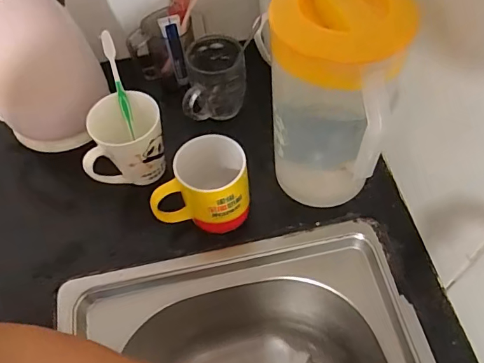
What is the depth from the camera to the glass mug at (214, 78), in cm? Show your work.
Opposite edges: (214, 35), (214, 120)
Actual size across the line of sight: about 11.9 cm
Apparent size = 120 - 35 = 85 px
Focal length: about 440 px
Depth = focal length * actual size / apparent size = 440 * 11.9 / 85 = 61.6 cm
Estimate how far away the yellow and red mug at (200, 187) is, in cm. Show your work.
Opposite edges: (149, 199), (250, 199)
Actual size across the line of sight: about 12.0 cm
Apparent size = 250 - 149 = 101 px
Depth = focal length * actual size / apparent size = 440 * 12.0 / 101 = 52.3 cm
